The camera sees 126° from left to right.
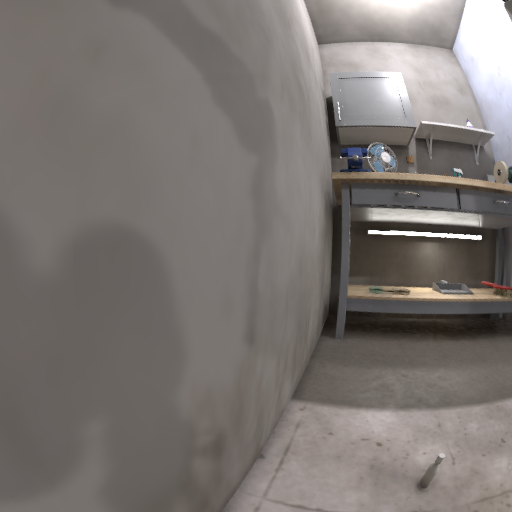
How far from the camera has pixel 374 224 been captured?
5.183 feet

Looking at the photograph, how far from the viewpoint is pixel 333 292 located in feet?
5.564

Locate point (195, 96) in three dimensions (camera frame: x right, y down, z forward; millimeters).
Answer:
(-55, -145, 172)

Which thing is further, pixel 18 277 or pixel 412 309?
pixel 412 309

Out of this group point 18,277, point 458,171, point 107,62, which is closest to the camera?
point 18,277

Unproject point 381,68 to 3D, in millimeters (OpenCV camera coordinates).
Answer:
(1190, -1778, 1473)

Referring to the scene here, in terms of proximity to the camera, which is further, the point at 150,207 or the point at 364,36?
the point at 364,36

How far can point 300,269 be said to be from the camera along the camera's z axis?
60.2cm

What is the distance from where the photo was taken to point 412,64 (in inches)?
52.71

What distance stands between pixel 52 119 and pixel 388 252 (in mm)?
1825

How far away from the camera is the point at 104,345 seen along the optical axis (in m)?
0.109

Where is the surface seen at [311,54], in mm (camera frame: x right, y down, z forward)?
(340, -1234, 1023)

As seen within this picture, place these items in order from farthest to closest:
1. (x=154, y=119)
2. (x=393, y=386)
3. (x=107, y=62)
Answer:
(x=393, y=386), (x=154, y=119), (x=107, y=62)

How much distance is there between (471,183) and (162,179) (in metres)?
1.403

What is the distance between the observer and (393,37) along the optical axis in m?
1.310

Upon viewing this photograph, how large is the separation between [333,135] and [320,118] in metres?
0.672

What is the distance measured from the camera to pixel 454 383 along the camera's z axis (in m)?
0.531

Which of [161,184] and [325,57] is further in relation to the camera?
[325,57]

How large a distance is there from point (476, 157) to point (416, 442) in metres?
2.105

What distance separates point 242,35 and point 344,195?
1.029 metres

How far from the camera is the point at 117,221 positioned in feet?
0.392

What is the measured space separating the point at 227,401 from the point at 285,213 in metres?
0.344

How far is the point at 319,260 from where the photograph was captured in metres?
0.980
